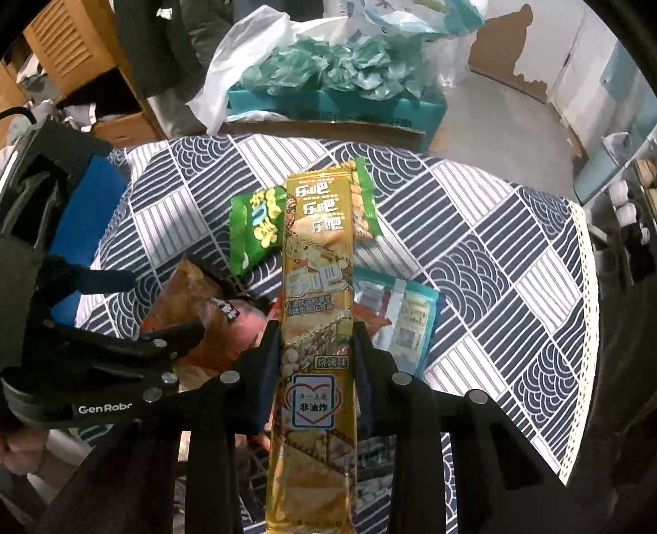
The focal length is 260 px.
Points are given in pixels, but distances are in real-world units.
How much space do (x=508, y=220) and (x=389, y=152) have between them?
14.6cm

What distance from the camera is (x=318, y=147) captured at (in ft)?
0.816

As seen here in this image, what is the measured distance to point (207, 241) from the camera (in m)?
0.237

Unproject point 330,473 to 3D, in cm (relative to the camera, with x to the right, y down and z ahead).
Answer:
(0.2, 7.6, 7.4)

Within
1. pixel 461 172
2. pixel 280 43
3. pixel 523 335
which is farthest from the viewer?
pixel 280 43

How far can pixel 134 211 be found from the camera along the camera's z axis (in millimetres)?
232

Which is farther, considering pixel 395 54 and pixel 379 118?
pixel 379 118

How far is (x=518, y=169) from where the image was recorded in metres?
0.719

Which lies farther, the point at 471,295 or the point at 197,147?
the point at 197,147

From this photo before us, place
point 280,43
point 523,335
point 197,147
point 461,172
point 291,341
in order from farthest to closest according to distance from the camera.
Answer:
point 280,43, point 197,147, point 461,172, point 523,335, point 291,341

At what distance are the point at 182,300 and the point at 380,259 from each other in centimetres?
17.0

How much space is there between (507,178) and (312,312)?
92.2 centimetres

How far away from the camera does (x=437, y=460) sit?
0.046 m

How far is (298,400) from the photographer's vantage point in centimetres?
9.3

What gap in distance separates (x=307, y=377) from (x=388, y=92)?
1.102 ft

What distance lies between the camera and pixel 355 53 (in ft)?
0.837

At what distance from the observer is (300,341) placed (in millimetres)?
107

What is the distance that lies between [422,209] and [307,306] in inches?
6.86

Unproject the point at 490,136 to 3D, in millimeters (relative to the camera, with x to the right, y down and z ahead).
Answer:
(639, -504, 774)

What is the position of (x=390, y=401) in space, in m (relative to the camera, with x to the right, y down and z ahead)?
(0.020, 0.042, 0.072)

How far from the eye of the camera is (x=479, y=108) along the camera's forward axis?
0.836 meters

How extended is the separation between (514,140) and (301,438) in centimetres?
119.1

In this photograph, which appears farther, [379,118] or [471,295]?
[379,118]
